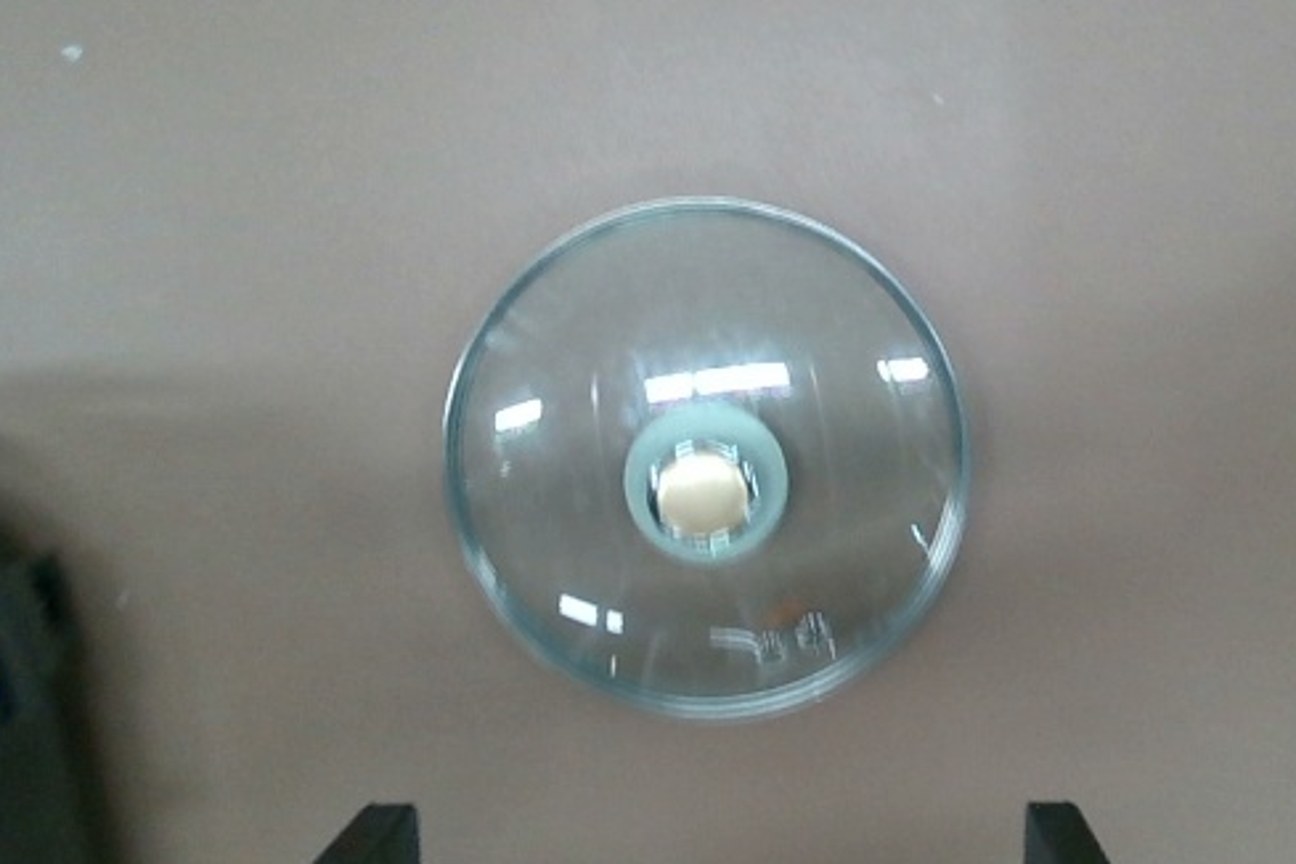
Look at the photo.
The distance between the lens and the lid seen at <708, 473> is 0.418 meters.
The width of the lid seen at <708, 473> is 0.238 meters.
